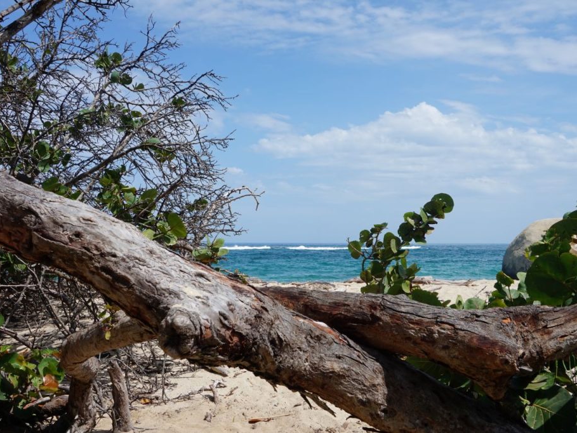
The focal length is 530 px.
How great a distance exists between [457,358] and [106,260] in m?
1.38

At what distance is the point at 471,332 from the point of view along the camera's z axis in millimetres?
2024

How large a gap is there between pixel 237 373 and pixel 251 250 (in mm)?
59578

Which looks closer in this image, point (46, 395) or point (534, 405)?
point (534, 405)

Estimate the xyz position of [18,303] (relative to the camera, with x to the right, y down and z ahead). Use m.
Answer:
(-2.18, 0.70, 4.28)

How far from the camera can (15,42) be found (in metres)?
4.91

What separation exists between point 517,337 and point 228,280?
1.15 m

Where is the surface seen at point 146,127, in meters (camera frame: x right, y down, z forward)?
(-1.38, -0.86, 5.12)

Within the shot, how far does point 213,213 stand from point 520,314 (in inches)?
141

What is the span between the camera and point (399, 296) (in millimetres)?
2252

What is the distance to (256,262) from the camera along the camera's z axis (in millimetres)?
39395

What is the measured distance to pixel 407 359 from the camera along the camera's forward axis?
2613 millimetres

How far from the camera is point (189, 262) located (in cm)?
201

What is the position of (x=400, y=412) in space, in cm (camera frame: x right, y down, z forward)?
(44, 76, 205)

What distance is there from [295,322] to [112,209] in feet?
8.34

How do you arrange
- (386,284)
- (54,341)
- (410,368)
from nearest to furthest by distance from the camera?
(410,368) → (386,284) → (54,341)

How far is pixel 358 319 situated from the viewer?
87.4 inches

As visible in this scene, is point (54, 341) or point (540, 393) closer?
point (540, 393)

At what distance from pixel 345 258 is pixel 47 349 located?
43970 mm

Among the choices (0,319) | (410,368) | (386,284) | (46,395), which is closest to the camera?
(410,368)

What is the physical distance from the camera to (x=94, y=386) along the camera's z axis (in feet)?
13.6

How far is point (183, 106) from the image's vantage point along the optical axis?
17.1 feet

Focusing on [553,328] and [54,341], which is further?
[54,341]
